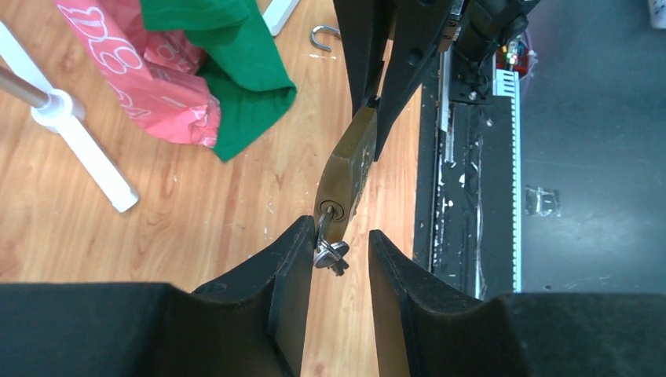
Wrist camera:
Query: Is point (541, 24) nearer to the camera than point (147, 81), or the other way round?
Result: point (147, 81)
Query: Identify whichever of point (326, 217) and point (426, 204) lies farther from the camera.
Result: point (426, 204)
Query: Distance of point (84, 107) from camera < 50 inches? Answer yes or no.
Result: yes
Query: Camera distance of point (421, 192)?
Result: 20.1 inches
